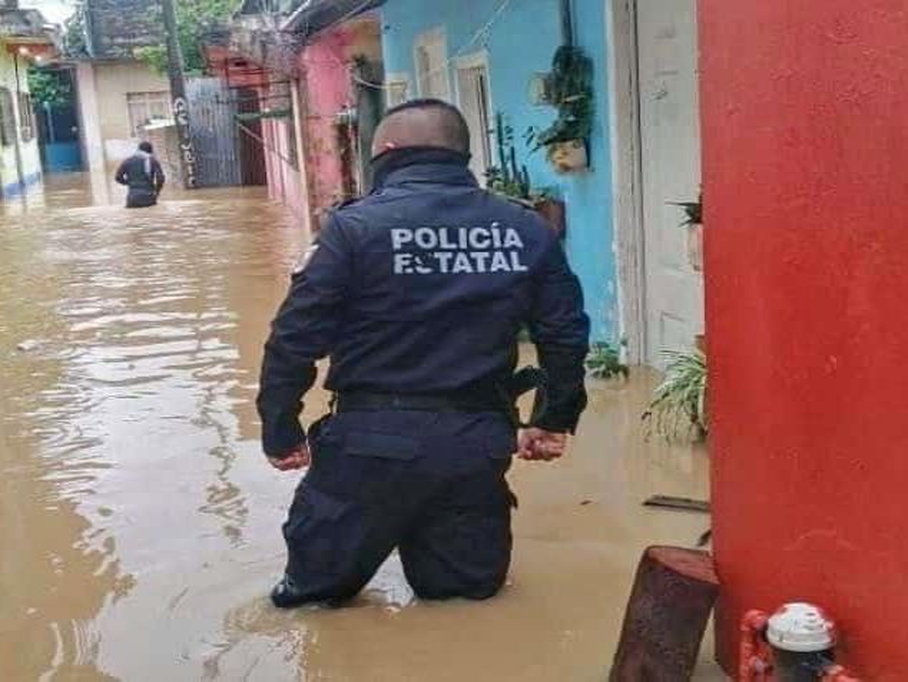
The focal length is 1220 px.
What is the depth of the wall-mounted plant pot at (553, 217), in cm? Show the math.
Edges: (534, 201), (564, 236)
True span: about 28.8 cm
Span in the image = sqrt((564 - 534)^2 + (236 - 201)^2) = 46 px
Distance = focal length * true span / span in the image = 1220 * 28.8 / 46 = 763.8 cm
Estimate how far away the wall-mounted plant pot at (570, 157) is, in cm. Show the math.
Edges: (547, 157), (588, 157)
True span: about 23.5 cm
Span in the image = 588 - 547 = 41 px
Distance = focal length * true span / span in the image = 1220 * 23.5 / 41 = 699.3 cm
